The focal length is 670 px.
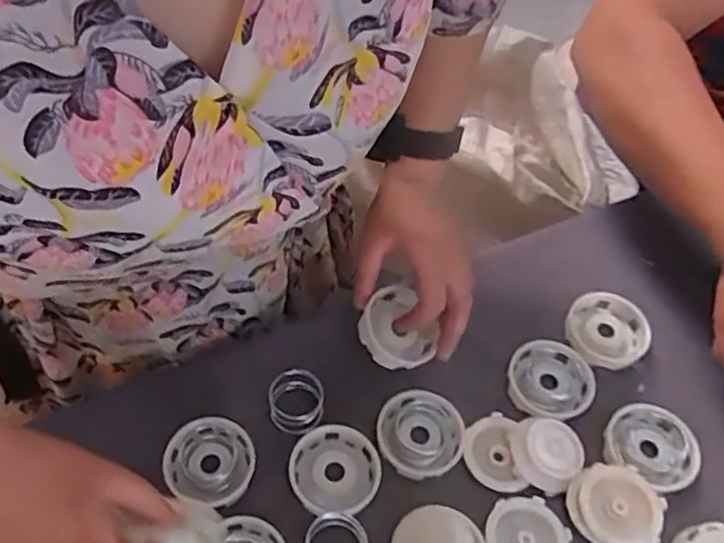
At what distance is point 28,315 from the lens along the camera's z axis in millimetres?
450

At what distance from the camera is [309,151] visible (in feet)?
1.062

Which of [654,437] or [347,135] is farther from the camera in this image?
[654,437]

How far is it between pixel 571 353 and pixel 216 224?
0.326 m

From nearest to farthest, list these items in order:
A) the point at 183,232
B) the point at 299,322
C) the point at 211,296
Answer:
the point at 183,232 < the point at 211,296 < the point at 299,322

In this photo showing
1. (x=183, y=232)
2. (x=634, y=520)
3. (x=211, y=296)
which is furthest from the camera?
(x=211, y=296)

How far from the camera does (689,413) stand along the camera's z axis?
1.674 feet

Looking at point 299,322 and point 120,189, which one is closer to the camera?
point 120,189

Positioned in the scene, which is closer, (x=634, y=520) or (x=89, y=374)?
(x=634, y=520)

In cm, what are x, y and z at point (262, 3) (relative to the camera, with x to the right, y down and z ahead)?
(-3.8, -10.1, 25.1)

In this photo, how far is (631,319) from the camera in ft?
1.808

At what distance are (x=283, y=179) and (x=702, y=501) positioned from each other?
0.375m

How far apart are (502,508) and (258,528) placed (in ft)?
0.537

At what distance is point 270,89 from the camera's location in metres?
0.283

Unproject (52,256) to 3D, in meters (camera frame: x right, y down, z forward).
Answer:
(-0.140, -0.007, 0.293)

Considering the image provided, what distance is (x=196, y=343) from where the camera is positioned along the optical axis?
1.709 ft

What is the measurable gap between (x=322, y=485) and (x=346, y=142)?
24.7 cm

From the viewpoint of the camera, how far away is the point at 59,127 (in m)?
0.232

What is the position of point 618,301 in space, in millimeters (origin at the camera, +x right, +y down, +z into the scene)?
(207, 24, 556)

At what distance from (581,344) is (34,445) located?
397 mm

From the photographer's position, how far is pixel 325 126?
0.315 metres

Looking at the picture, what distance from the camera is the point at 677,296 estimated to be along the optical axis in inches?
21.96

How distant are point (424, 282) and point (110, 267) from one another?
0.234 meters
